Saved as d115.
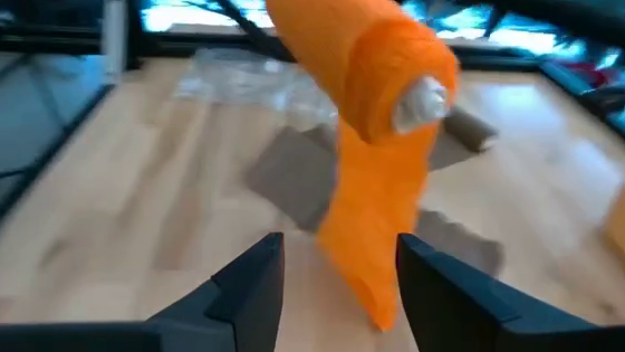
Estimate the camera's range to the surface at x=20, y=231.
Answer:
Maybe 31 centimeters.
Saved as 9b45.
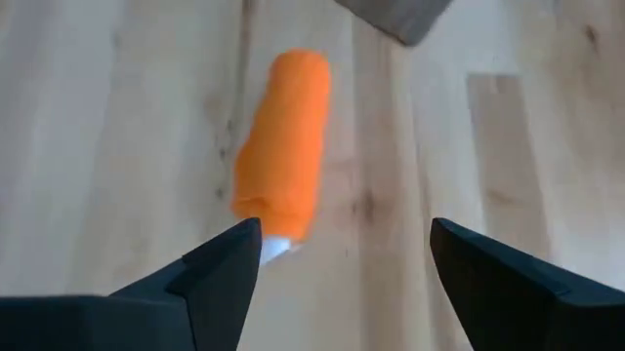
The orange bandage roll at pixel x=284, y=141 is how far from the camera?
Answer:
It's about 18 centimeters away.
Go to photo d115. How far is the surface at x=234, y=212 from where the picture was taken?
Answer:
It's about 34 centimeters away.
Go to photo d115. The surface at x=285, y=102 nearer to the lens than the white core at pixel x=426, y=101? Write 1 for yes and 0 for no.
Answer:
0
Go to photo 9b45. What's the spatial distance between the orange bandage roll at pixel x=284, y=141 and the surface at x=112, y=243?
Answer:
About 13 centimeters, straight-line.
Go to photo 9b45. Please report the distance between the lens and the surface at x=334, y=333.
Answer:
19 centimeters or so.
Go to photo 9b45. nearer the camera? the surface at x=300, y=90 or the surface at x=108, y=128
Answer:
The surface at x=300, y=90, I think.
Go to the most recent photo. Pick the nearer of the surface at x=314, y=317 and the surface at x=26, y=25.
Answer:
The closer one is the surface at x=314, y=317.
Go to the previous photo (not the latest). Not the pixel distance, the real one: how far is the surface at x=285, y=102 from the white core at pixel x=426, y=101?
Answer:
Close to 43 centimeters.
